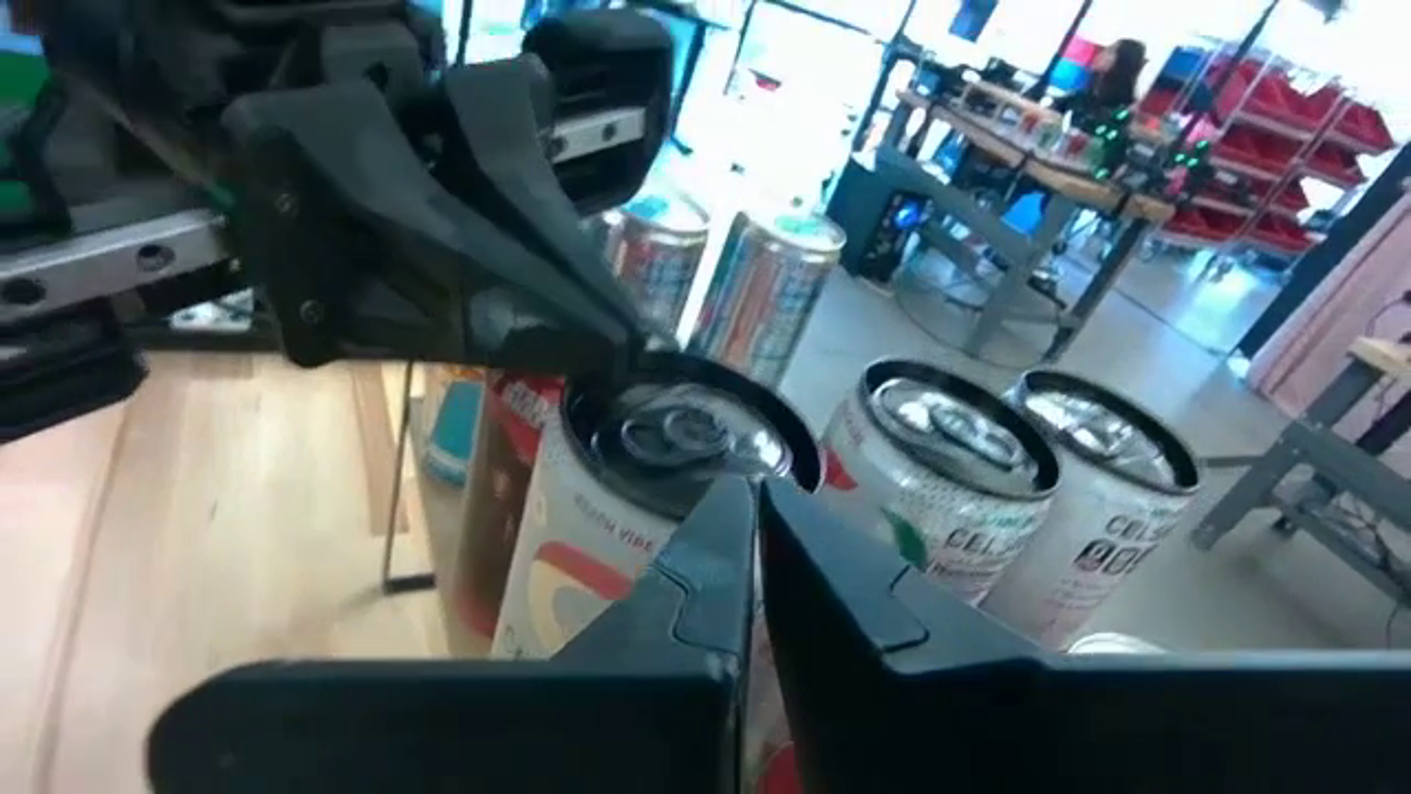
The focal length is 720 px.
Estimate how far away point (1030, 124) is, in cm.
319.6
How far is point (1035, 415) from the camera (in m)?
0.200
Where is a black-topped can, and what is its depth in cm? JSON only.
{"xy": [942, 464], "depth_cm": 16.2}
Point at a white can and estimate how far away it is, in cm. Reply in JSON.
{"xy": [1125, 497], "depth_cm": 18.4}
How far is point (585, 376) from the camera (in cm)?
14.1
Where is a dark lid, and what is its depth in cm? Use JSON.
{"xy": [677, 426], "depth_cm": 14.4}
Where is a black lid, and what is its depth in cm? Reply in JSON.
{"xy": [1090, 417], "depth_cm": 20.7}
